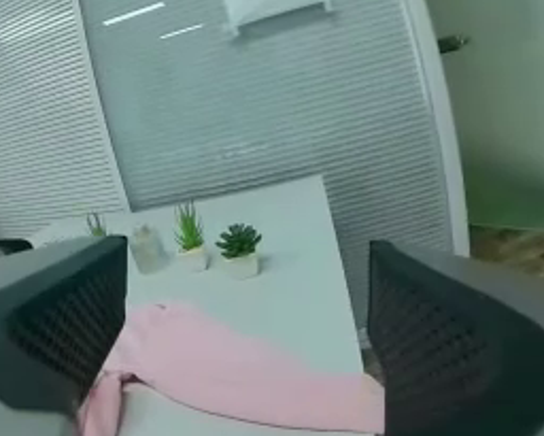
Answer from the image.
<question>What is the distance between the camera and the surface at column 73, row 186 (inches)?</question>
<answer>About 44.1 inches.</answer>
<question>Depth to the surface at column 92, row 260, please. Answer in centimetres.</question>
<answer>About 7.8 centimetres.</answer>
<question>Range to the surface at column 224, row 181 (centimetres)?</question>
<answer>About 107.3 centimetres.</answer>
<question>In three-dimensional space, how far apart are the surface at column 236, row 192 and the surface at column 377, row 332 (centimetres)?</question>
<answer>About 100.4 centimetres.</answer>
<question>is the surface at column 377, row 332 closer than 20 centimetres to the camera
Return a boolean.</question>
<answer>True</answer>
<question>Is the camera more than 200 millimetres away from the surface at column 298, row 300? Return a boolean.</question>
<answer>True</answer>
